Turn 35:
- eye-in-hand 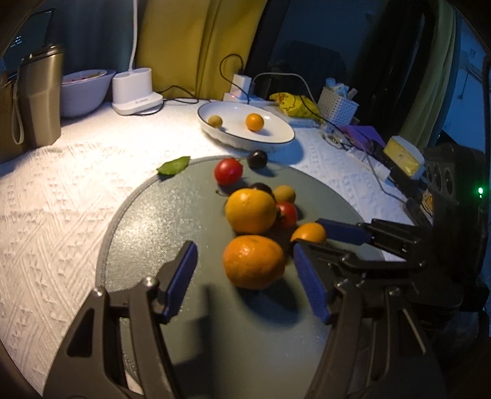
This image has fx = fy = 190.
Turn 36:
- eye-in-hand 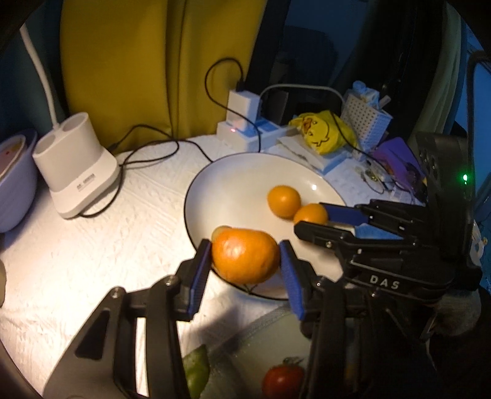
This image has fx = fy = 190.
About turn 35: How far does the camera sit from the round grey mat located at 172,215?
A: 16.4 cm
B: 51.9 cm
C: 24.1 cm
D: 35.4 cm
A: 16.4 cm
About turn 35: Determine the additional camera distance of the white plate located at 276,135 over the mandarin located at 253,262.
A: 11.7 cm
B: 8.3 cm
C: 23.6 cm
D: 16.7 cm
C: 23.6 cm
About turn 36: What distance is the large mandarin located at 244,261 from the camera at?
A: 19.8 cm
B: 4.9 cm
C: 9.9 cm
C: 9.9 cm
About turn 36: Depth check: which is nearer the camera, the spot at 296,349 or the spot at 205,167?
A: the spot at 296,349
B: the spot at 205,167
A: the spot at 296,349
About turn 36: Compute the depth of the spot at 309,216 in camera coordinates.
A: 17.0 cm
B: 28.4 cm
A: 17.0 cm
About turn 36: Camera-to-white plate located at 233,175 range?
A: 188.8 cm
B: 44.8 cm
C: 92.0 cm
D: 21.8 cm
D: 21.8 cm
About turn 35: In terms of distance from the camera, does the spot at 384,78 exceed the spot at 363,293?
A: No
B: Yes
B: Yes
